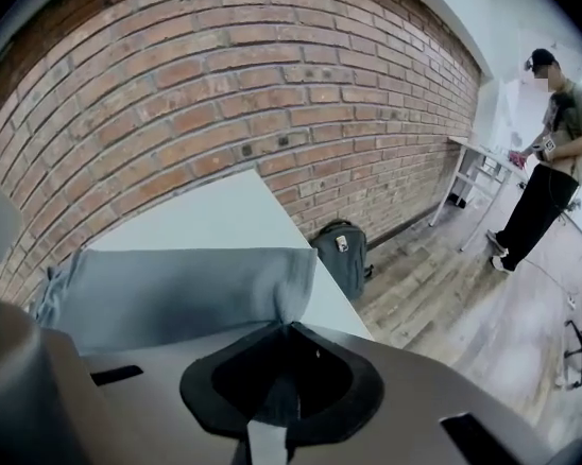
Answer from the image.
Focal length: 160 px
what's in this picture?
it's a gripper's view of grey-blue cloth on a white table beside a brick wall, with a backpack on the floor and a person standing further back.
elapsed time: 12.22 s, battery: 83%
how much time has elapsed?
12.22 seconds have elapsed.
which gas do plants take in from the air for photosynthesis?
carbon dioxide
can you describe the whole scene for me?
a black gripper is in front of a white table with a piece of grey-blue fabric lying on it, next to a brick wall. a dark backpack sits on the wood-look floor by the wall. off to the right, someone in a dark cap and black trousers stands near another white table.
Distance between point (424, 252) and the dark backpack at (340, 251) please
Give it in meters.
Roughly 0.855m
